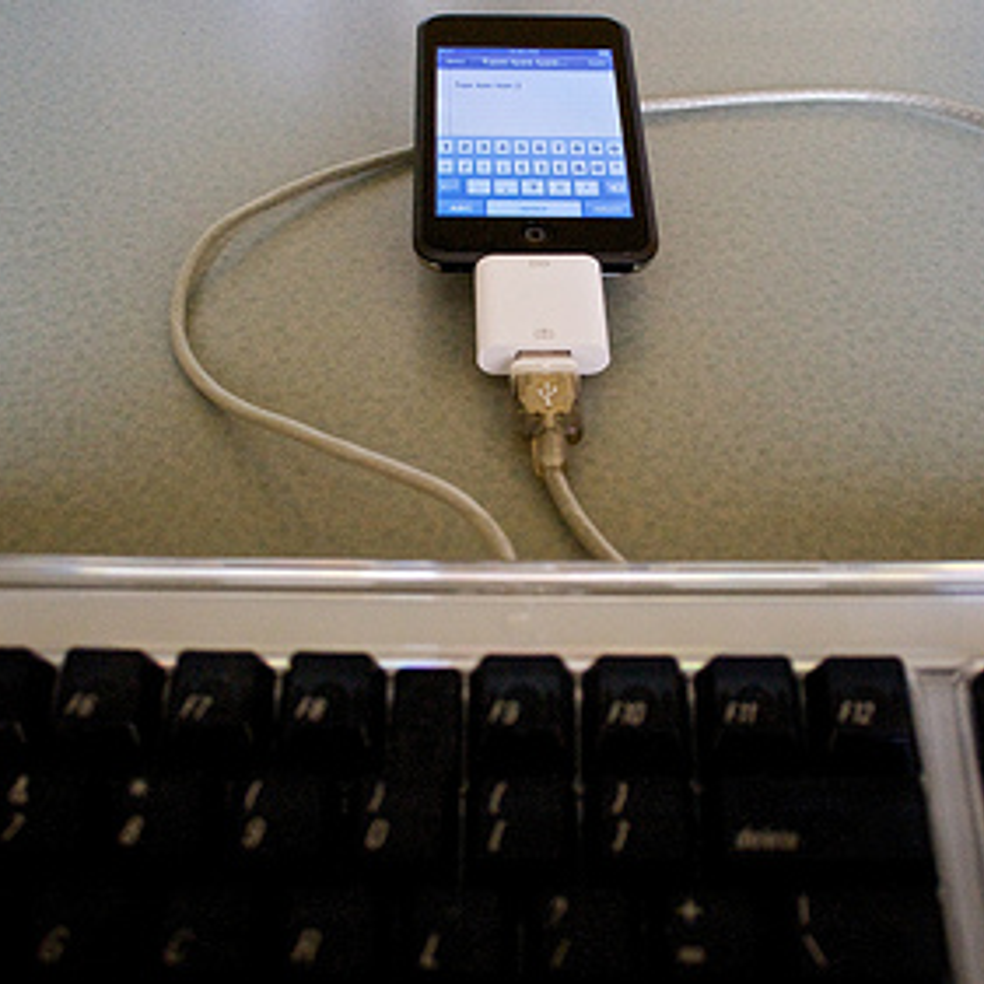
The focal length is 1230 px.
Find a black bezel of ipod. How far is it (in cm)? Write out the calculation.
Position in the image: (523, 229)
Opposite edges: (488, 19), (562, 250)
Span in the image = √((562 - 488)² + (250 - 19)²) = 243 px
Physical span ≈ 6.1 cm
Distance = focal length × physical span / span in the image = 1230 × 6.1 / 243 = 30.9 cm
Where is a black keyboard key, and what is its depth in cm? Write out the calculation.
Position in the image: (821, 828)
Opposite edges: (709, 824), (929, 831)
Span in the image = √((929 - 709)² + (831 - 824)²) = 220 px
Physical span ≈ 3.8 cm
Distance = focal length × physical span / span in the image = 1230 × 3.8 / 220 = 21.2 cm
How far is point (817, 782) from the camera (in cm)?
21.5
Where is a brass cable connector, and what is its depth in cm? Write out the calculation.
Position in the image: (548, 407)
Opposite edges: (541, 355), (555, 467)
Span in the image = √((555 - 541)² + (467 - 355)²) = 113 px
Physical span ≈ 2.7 cm
Distance = focal length × physical span / span in the image = 1230 × 2.7 / 113 = 29.4 cm
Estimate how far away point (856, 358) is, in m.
0.314
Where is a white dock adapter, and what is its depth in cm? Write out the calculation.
Position in the image: (541, 309)
Opposite edges: (477, 302), (607, 320)
Span in the image = √((607 - 477)² + (320 - 302)²) = 131 px
Physical span ≈ 3.2 cm
Distance = focal length × physical span / span in the image = 1230 × 3.2 / 131 = 30.0 cm
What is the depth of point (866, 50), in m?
0.380
